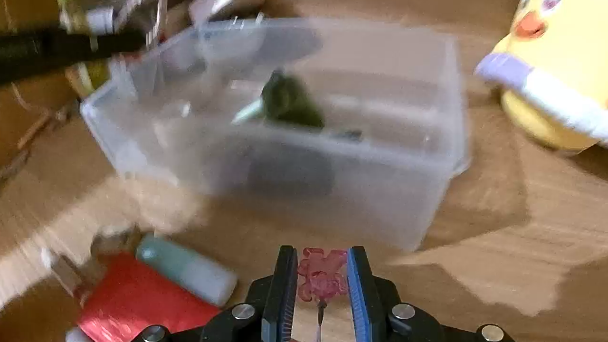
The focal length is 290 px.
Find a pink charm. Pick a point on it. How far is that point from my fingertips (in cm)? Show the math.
Where the fingertips would meet: at (321, 264), depth ~ 12.9 cm
Pink charm: at (322, 283), depth ~ 11.6 cm
Ahead = object depth - fingertip depth = 11.6 - 12.9 = -1.3 cm
Right of the fingertips ~ 0.1 cm
Down from the fingertips ~ 0.4 cm
Total distance = sqrt(ahead**2 + right**2 + down**2) = sqrt((-1.3)**2 + 0.1**2 + 0.4**2) = 1.4 cm
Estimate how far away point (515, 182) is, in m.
0.189
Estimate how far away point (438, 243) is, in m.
0.163
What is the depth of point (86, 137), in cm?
28.8
